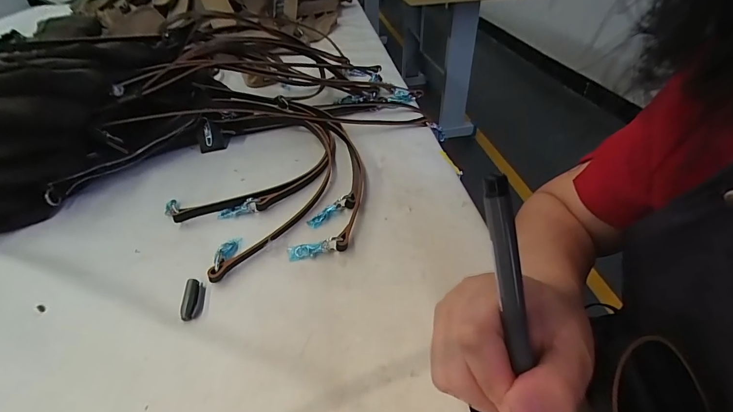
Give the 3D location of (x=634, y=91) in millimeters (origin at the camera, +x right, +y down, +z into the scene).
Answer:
(1518, -647, 2059)

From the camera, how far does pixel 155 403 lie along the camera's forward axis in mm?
261

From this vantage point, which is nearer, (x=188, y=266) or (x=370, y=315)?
(x=370, y=315)

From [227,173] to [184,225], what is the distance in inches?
4.32

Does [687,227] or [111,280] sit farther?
[111,280]

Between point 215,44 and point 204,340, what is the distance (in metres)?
0.51

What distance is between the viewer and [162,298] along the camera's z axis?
0.33m

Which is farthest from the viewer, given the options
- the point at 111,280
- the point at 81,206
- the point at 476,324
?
the point at 81,206

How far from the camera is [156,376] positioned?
0.28 m

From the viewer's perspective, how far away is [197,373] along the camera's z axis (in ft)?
0.90

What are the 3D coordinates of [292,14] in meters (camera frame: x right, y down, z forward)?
(-0.227, -0.588, 1.110)

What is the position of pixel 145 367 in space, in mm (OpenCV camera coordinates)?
(-172, 126, 280)

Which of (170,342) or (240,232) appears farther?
(240,232)

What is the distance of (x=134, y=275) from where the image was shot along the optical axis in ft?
1.16

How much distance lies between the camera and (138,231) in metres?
0.40

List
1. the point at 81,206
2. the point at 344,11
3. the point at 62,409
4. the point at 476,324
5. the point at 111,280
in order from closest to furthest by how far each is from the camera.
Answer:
the point at 476,324
the point at 62,409
the point at 111,280
the point at 81,206
the point at 344,11

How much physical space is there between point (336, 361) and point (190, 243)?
0.21 meters

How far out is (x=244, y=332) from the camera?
299 millimetres

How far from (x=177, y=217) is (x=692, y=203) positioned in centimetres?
44.0

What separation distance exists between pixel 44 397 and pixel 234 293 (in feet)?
0.49

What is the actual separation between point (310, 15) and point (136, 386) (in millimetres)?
1008

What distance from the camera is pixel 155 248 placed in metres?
0.38

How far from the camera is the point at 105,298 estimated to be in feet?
1.09
